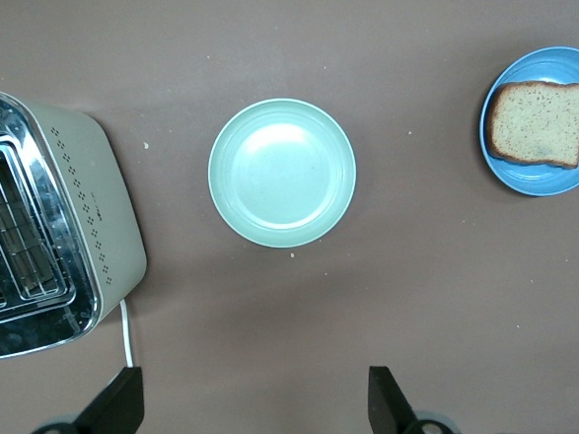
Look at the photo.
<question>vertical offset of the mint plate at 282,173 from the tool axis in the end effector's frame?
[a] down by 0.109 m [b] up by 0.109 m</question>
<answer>[b]</answer>
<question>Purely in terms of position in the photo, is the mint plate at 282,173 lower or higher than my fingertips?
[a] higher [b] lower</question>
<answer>[a]</answer>
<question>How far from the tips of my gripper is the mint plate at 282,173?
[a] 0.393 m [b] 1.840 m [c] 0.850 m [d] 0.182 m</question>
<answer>[a]</answer>
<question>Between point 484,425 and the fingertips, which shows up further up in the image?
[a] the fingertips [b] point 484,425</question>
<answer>[a]</answer>
